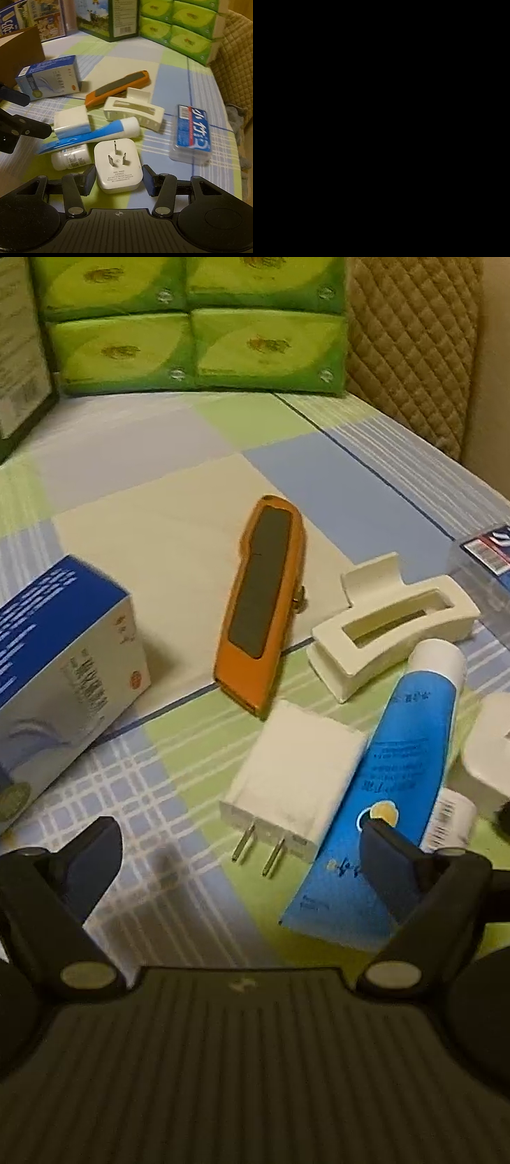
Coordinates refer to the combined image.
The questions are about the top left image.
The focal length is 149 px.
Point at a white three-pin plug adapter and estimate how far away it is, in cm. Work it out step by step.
Pixel: (118, 163)
Endpoints: (114, 139), (122, 192)
Apparent span = sqrt((122 - 114)^2 + (192 - 139)^2) = 54 px
Real span: about 5.1 cm
Depth = focal length * real span / apparent span = 149 * 5.1 / 54 = 14.1 cm
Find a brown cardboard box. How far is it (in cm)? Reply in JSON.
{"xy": [10, 54], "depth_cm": 24.8}
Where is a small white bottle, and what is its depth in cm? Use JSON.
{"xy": [70, 158], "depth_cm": 16.8}
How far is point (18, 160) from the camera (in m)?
0.187
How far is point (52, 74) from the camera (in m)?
0.225
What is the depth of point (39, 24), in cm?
40.3
